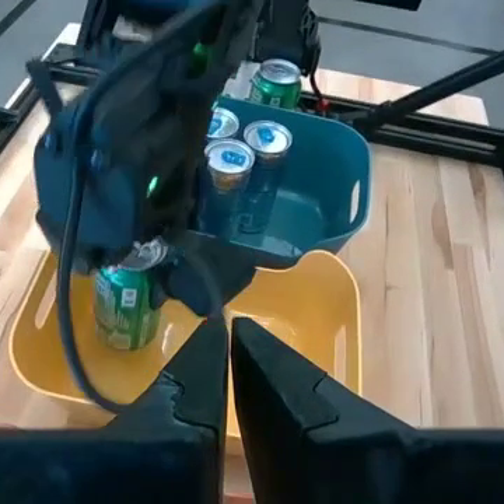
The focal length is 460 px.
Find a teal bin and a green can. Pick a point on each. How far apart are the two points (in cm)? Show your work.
Teal bin: pixel (319, 207), depth ≈ 60.1 cm
Green can: pixel (276, 86), depth ≈ 57.9 cm
Gap in the image plane ≈ 16.6 cm
Depth gap = 60.1 - 57.9 = 2.2 cm
Total distance = √(gap in the image plane² + depth gap²) = √(16.6² + 2.2²) = 16.7 cm
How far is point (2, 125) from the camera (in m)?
0.649
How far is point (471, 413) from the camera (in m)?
0.458
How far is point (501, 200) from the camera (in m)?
0.643
